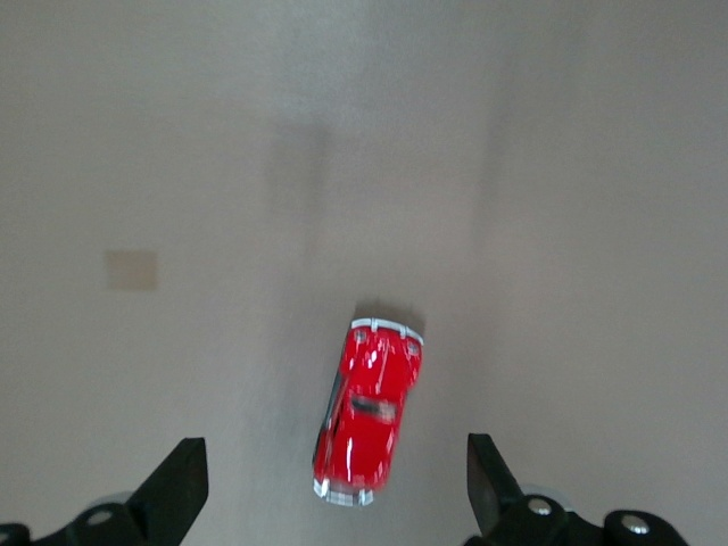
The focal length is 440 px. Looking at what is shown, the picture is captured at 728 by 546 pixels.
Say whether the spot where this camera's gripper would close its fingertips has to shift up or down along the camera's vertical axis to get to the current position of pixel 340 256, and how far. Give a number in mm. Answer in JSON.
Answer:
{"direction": "up", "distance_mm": 75}

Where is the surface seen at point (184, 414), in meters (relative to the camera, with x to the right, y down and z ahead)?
(-0.111, 0.083, 0.266)

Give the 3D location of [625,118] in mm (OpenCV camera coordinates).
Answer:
(145, -90, 246)

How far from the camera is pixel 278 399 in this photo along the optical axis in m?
0.267

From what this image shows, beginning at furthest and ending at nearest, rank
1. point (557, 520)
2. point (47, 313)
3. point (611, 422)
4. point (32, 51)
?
point (611, 422)
point (47, 313)
point (32, 51)
point (557, 520)

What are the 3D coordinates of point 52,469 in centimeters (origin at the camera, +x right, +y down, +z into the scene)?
(-19.3, 11.8, 26.9)

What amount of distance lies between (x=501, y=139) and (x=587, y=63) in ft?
0.203

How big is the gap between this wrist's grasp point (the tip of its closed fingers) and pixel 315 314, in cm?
10.5

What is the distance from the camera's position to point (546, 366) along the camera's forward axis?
270mm

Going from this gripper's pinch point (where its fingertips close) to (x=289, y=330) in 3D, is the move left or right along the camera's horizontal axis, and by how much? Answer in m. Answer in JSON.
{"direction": "left", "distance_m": 0.036}

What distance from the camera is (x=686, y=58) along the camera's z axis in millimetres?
242

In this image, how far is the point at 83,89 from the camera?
9.16 inches

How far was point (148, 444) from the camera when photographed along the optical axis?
26.8 cm

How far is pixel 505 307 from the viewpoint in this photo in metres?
0.263

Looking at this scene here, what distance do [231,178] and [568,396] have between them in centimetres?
24.1

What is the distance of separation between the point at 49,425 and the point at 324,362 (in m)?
0.171

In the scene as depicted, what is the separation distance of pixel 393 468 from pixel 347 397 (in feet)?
0.233

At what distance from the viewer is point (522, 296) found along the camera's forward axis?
262mm

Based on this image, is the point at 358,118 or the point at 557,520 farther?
the point at 358,118

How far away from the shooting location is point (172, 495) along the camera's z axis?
0.124 m

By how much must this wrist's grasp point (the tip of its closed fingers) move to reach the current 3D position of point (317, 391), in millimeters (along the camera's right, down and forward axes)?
(-20, 7, 103)

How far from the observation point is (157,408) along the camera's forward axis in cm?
26.5

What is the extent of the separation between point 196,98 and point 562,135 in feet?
0.665

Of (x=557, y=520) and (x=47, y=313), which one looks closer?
(x=557, y=520)

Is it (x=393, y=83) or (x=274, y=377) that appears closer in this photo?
(x=393, y=83)

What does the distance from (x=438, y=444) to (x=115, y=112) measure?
268mm

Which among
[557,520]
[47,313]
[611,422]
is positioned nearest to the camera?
[557,520]
